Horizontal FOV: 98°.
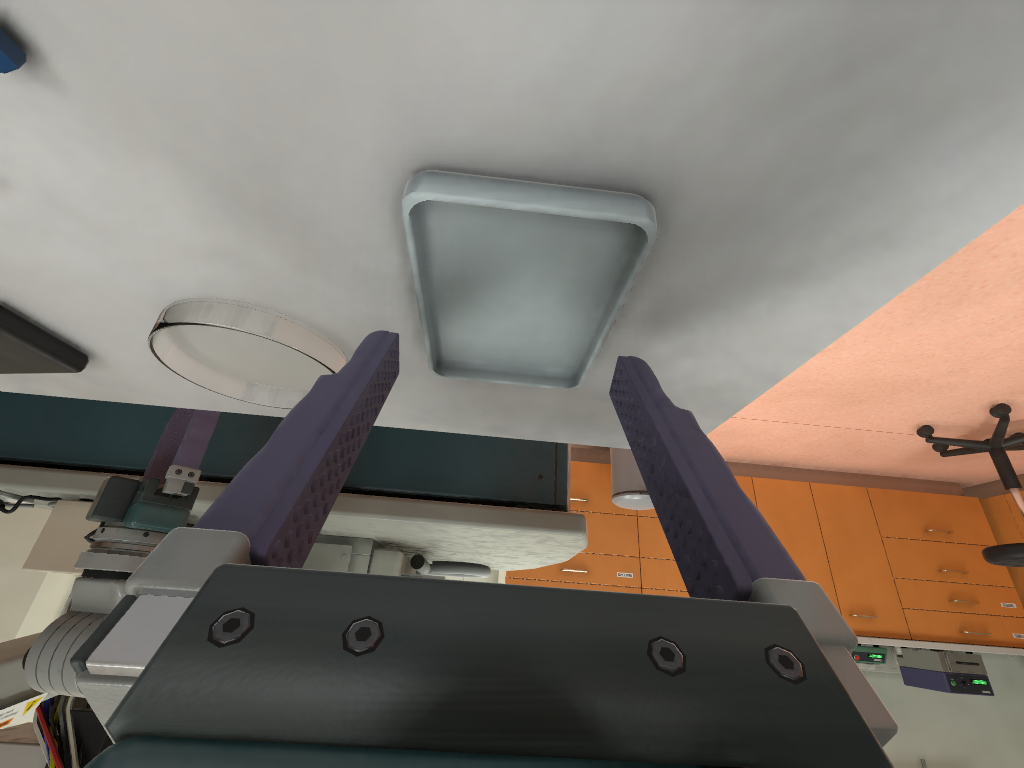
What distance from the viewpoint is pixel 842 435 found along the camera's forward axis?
2124 millimetres

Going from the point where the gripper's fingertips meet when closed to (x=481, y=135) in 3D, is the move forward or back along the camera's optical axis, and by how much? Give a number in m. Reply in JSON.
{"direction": "back", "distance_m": 0.051}

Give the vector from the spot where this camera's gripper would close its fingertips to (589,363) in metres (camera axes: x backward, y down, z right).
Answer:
(-0.028, -0.002, 0.036)

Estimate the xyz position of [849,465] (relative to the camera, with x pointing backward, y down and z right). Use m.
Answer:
(-2.491, 0.458, 1.897)

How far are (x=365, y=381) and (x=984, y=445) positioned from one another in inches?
105.87

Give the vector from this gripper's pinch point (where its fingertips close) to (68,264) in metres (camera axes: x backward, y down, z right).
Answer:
(-0.009, -0.040, -0.176)

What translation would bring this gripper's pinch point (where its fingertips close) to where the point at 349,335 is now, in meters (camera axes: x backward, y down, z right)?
(-0.043, -0.016, -0.076)

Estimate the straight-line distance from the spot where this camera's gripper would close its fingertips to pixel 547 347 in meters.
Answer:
0.039

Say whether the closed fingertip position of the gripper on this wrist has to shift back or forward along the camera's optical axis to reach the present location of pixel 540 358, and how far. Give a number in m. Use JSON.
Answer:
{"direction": "forward", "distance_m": 0.042}

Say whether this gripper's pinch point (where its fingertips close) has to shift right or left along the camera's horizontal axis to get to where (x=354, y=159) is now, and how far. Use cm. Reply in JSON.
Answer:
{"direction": "left", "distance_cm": 4.3}

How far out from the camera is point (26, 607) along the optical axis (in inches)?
90.31

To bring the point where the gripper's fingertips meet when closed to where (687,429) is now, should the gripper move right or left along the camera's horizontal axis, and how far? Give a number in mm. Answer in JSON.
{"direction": "right", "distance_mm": 50}

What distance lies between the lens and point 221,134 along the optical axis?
0.122 m

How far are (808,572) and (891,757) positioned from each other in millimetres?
1322

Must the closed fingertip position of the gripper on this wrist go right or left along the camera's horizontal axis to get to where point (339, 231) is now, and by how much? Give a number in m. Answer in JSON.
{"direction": "left", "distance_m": 0.057}

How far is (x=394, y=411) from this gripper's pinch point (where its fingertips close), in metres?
0.147

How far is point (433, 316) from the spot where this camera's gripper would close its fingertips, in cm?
4.0

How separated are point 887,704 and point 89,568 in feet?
12.533

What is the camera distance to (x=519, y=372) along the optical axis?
0.720 feet

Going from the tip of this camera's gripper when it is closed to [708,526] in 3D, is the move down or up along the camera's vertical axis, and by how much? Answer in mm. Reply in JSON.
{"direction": "down", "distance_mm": 37}
